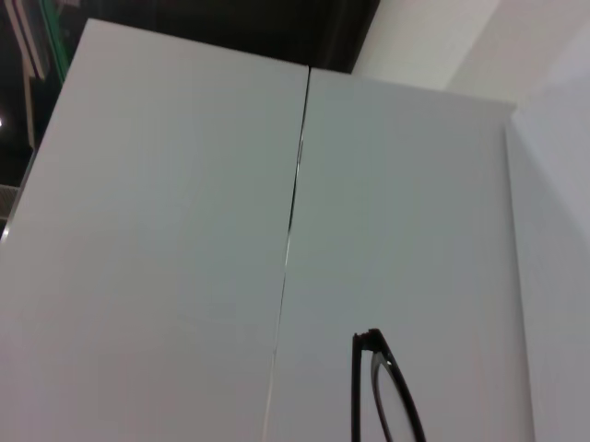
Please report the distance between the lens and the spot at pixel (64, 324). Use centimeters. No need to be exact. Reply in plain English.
The z-distance from the camera to the spot at pixel (64, 324) is 70 cm.
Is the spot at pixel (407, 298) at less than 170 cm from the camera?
yes
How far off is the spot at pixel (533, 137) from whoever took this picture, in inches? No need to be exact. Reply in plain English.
The spot at pixel (533, 137) has a depth from the camera of 35 in.
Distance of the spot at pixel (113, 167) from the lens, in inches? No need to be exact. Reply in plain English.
In this image, the depth of the spot at pixel (113, 167) is roughly 31 in.
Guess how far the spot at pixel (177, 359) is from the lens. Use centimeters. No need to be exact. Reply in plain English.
The camera sees the spot at pixel (177, 359) at a depth of 71 cm.
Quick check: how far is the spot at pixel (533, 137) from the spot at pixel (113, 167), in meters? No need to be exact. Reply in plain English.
Taking depth into account, the spot at pixel (533, 137) and the spot at pixel (113, 167) are 0.64 m apart.
